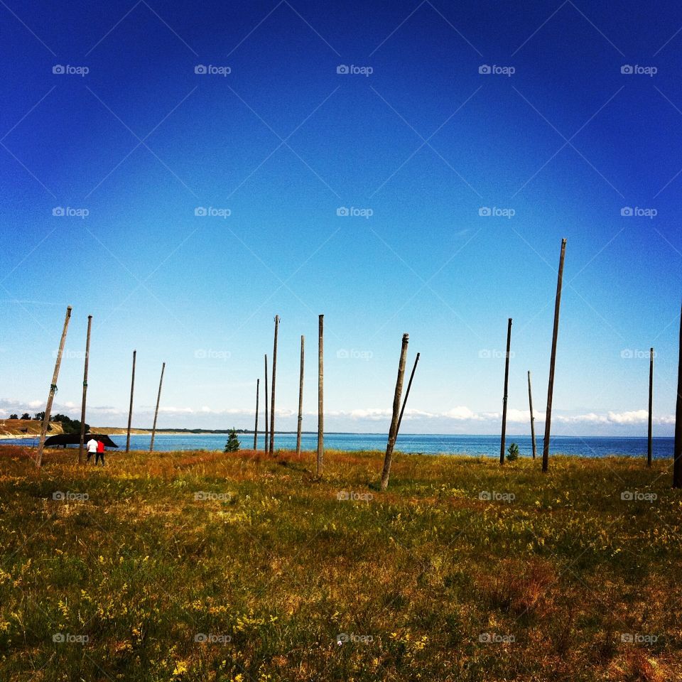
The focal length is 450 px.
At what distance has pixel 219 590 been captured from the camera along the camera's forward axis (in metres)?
7.29

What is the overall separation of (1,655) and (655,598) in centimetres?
968

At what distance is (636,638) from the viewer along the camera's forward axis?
6.25m

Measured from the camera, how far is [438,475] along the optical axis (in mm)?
21250

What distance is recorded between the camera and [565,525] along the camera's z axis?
12367 millimetres

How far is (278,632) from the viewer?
5.82 meters

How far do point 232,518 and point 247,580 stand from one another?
4.17 m

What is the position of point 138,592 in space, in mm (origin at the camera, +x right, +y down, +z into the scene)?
(-3150, 3900, 6973)

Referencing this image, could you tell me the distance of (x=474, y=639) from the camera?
6051 millimetres

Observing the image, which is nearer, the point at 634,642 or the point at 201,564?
the point at 634,642

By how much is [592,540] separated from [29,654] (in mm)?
11400

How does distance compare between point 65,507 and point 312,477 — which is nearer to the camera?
point 65,507

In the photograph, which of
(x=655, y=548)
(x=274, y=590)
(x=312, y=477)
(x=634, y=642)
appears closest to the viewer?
(x=634, y=642)

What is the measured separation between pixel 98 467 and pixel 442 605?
18.3 metres

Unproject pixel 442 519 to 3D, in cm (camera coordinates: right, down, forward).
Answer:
(288, 505, 1268)

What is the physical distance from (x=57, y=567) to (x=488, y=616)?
7255mm

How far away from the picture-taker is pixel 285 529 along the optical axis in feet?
36.5

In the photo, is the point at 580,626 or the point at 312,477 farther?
the point at 312,477

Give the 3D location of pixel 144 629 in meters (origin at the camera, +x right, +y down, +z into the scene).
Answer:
(-2.54, 3.73, 5.82)

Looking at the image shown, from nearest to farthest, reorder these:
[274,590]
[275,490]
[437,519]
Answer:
[274,590]
[437,519]
[275,490]

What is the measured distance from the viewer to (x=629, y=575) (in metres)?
8.94

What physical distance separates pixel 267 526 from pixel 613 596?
7.41 m

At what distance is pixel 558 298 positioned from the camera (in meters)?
24.2
